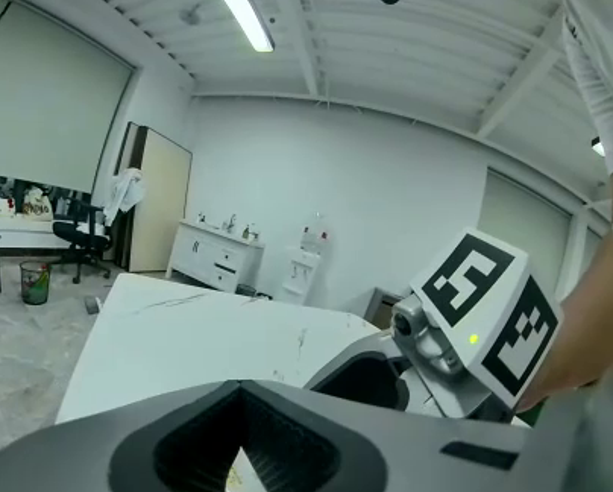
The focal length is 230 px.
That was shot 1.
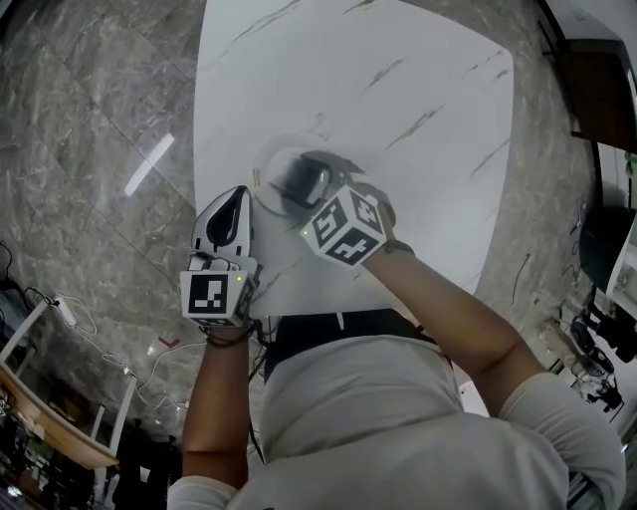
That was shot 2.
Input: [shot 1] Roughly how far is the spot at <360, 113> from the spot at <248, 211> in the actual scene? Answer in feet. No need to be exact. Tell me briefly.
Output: Around 6 ft.
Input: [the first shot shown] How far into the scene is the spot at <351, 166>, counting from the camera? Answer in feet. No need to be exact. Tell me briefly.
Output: 9 ft.
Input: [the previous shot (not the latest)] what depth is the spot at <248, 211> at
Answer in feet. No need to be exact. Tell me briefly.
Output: Roughly 10 ft.
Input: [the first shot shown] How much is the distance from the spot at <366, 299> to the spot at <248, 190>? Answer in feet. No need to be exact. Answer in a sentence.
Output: I get 7 ft.
